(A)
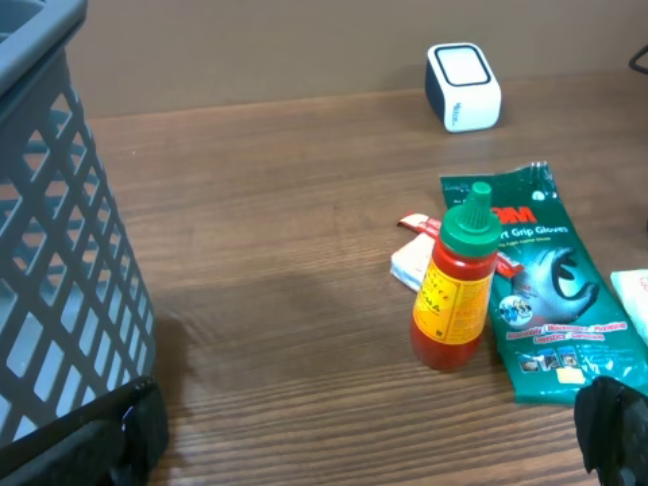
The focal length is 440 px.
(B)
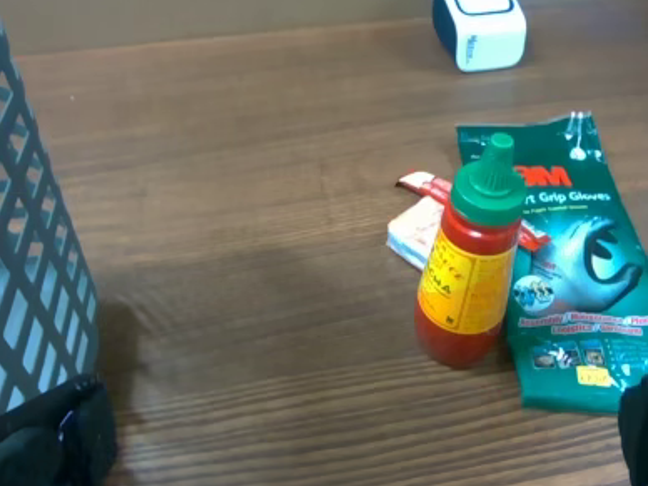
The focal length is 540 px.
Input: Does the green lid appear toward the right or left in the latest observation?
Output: right
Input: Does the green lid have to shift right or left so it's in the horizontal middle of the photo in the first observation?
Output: left
